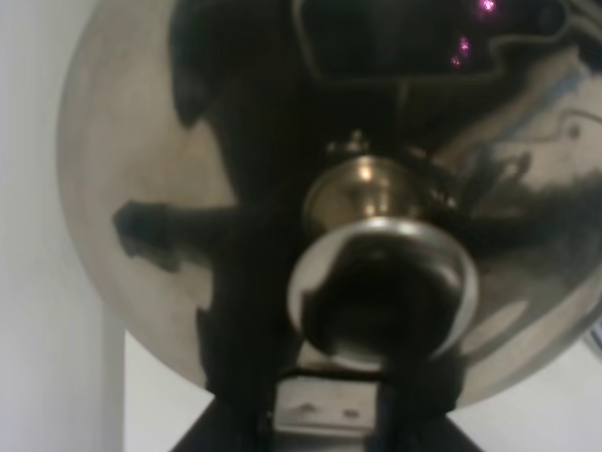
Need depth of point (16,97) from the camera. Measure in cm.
33 cm.
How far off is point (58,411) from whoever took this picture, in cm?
36 cm.
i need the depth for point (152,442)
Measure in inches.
13 in.
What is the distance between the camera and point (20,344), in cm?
34 cm.
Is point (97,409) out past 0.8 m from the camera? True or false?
False.
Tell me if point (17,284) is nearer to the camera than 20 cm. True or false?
False.
